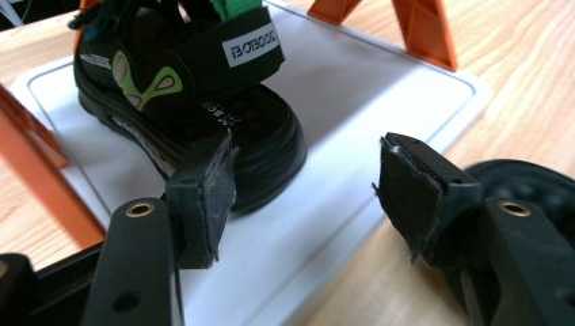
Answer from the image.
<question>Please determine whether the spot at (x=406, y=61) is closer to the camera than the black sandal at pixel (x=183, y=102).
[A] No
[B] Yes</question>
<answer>[A]</answer>
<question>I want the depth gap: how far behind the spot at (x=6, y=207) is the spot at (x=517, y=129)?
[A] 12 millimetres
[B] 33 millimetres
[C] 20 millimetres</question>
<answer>[B]</answer>
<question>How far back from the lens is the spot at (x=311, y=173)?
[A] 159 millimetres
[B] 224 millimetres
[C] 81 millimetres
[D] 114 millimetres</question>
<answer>[A]</answer>
